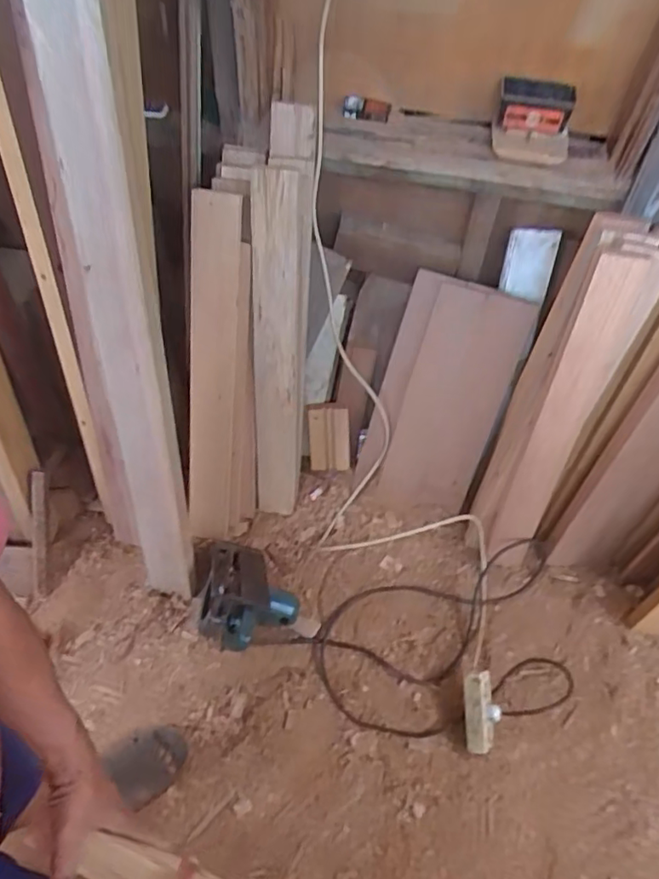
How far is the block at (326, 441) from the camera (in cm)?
159.1
